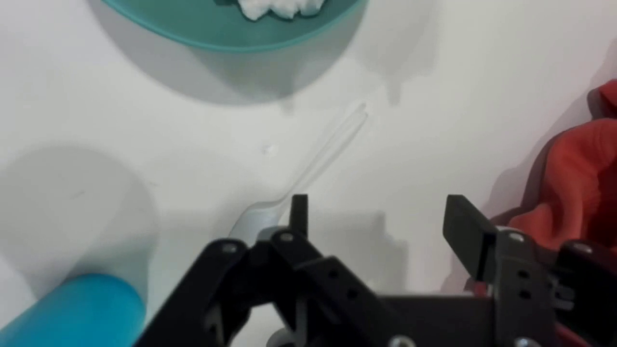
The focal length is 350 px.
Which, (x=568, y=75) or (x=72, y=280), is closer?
(x=72, y=280)

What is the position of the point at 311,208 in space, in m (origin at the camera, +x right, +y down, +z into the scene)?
(0.000, 0.025, 0.254)

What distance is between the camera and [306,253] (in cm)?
11.1

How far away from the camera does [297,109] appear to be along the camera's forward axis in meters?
0.236

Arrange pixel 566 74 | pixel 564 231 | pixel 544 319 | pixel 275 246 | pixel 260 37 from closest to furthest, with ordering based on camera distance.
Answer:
pixel 544 319 → pixel 275 246 → pixel 260 37 → pixel 564 231 → pixel 566 74

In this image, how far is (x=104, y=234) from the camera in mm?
234

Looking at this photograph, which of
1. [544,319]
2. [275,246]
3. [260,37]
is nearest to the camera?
[544,319]

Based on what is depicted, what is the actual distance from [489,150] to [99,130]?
270 millimetres

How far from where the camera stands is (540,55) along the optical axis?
25.6cm

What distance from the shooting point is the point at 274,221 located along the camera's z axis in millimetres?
252

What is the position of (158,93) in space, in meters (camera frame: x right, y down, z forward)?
(-0.095, -0.050, 0.220)

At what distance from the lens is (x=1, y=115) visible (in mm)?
208

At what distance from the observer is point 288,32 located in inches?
7.99

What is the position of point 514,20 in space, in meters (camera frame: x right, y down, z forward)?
(0.141, -0.108, 0.247)

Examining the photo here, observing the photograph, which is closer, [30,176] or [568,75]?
[30,176]

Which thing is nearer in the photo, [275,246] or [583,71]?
[275,246]

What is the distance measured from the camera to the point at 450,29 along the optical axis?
9.48 inches

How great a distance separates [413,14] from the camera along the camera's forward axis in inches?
9.23

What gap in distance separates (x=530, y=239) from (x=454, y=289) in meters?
0.189

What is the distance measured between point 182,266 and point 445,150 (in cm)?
20.7

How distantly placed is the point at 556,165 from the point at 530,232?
5.6 centimetres

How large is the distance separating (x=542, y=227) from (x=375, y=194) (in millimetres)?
112

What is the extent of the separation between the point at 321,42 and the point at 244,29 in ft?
0.163
